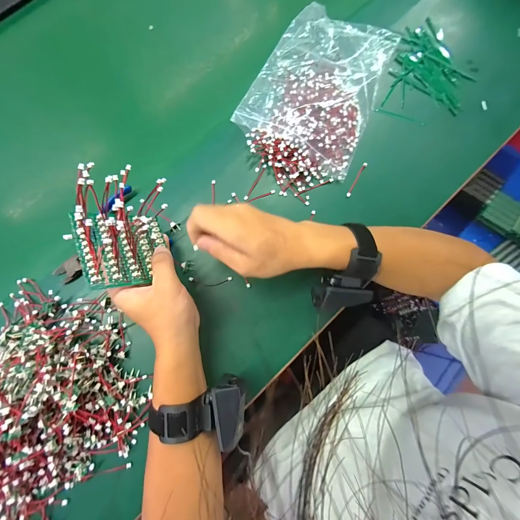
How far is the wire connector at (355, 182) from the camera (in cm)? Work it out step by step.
Edges: (366, 162), (346, 197)
Actual size ~ 5.6 cm
Apparent size = sqrt((366 - 346)**2 + (197 - 162)**2) = 40 px
Focal length ~ 260 px
Distance from the camera = focal length * actual size / apparent size = 260 * 5.6 / 40 = 36.4 cm
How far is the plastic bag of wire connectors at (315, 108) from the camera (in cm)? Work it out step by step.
Edges: (346, 22), (281, 189)
Actual size ~ 25.4 cm
Apparent size = sqrt((346 - 281)**2 + (189 - 22)**2) = 179 px
Distance from the camera = focal length * actual size / apparent size = 260 * 25.4 / 179 = 36.9 cm
